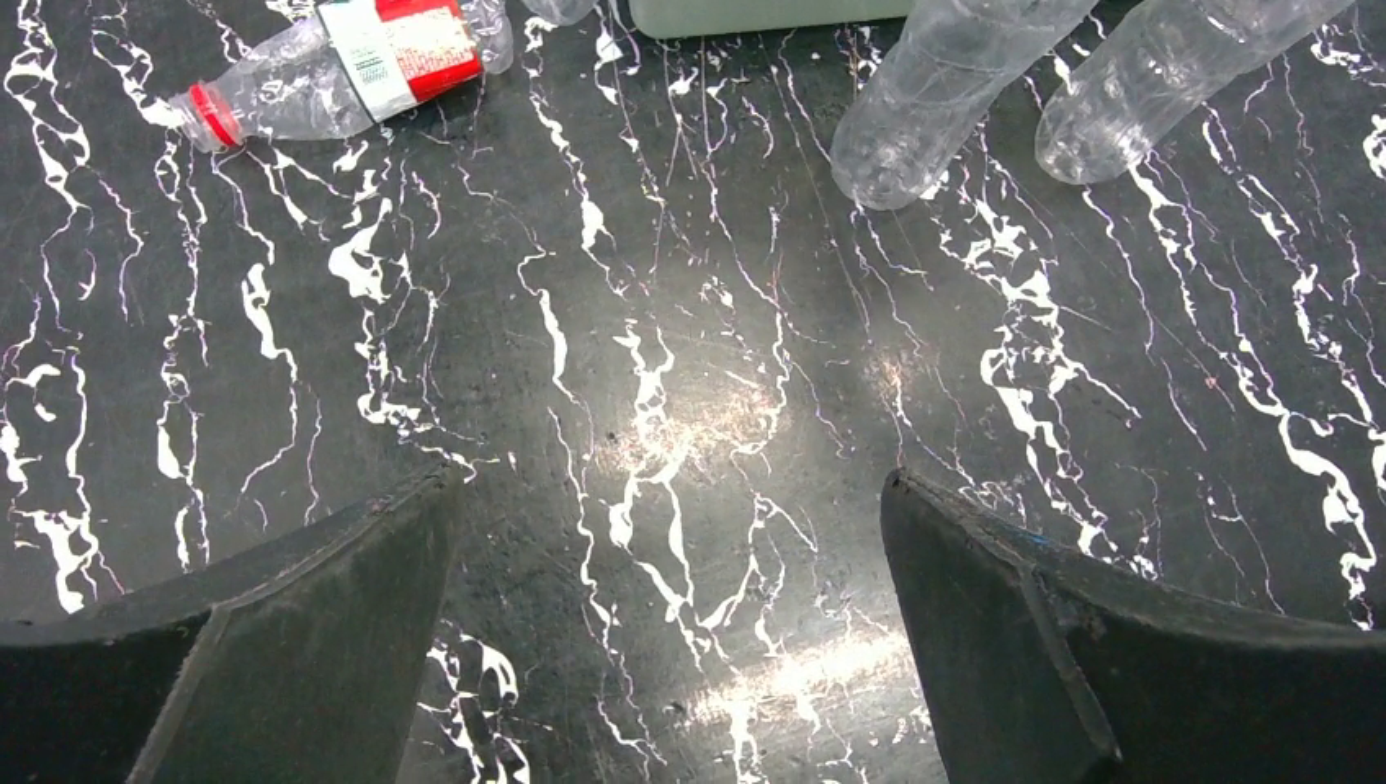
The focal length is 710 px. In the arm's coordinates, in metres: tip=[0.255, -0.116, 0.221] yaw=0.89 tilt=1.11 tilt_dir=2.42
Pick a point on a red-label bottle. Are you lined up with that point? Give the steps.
Red-label bottle: at (384, 49)
Going straight down, the gripper lands at: (644, 530)
Offset right in the picture: about -0.133 m
Offset up in the picture: about 0.232 m
Picture right, in the arm's axes = (cos(yaw), sin(yaw)) = (cos(0.89), sin(0.89)) = (0.629, 0.777)
Picture up, in the arm's axes = (-sin(yaw), cos(yaw)) = (-0.777, 0.629)
Move = offset right * picture right + offset up * picture up = -0.133 * (0.629, 0.777) + 0.232 * (-0.777, 0.629) = (-0.264, 0.043) m
New position = tip + move = (0.255, -0.116) + (-0.264, 0.043) = (-0.009, -0.073) m
Length of the move = sqrt((-0.264)^2 + 0.043^2) = 0.267 m
Lined up (within 0.02 m)? 0.267 >= 0.02, so no
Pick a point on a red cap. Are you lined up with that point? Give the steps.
Red cap: at (211, 115)
Going straight down, the gripper lands at: (644, 530)
Offset right in the picture: about -0.220 m
Offset up in the picture: about 0.202 m
Picture right, in the arm's axes = (cos(yaw), sin(yaw)) = (cos(0.89), sin(0.89)) = (0.629, 0.777)
Picture up, in the arm's axes = (-sin(yaw), cos(yaw)) = (-0.777, 0.629)
Move = offset right * picture right + offset up * picture up = -0.220 * (0.629, 0.777) + 0.202 * (-0.777, 0.629) = (-0.295, -0.044) m
New position = tip + move = (0.255, -0.116) + (-0.295, -0.044) = (-0.040, -0.160) m
Length of the move = sqrt((-0.295)^2 + (-0.044)^2) = 0.298 m
Lined up (within 0.02 m)? 0.298 >= 0.02, so no
